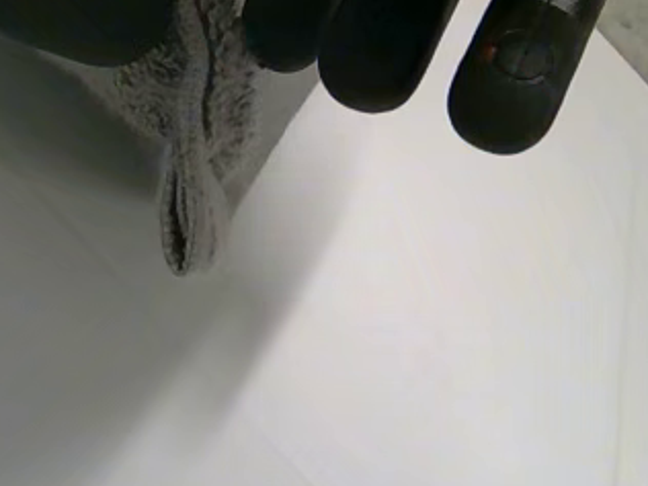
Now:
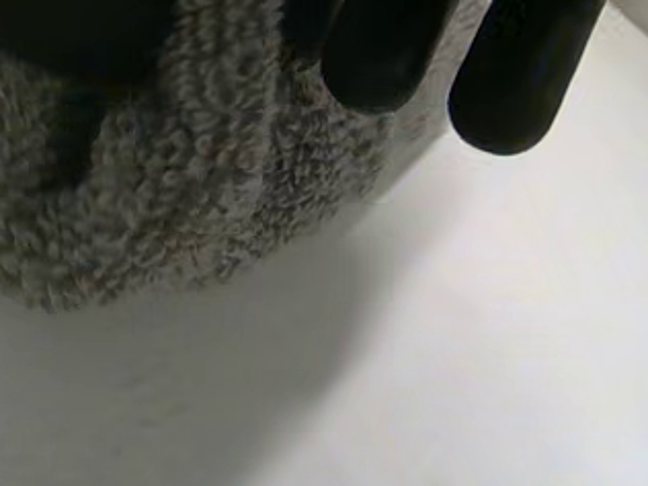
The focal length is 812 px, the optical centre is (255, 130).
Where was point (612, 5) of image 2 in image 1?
out of view
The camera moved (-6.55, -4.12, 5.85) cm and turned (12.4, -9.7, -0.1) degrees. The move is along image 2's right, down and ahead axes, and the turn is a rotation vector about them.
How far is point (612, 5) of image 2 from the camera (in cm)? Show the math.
In image 1: out of view, so can't triangulate
Estimated depth ≈ 58.3 cm
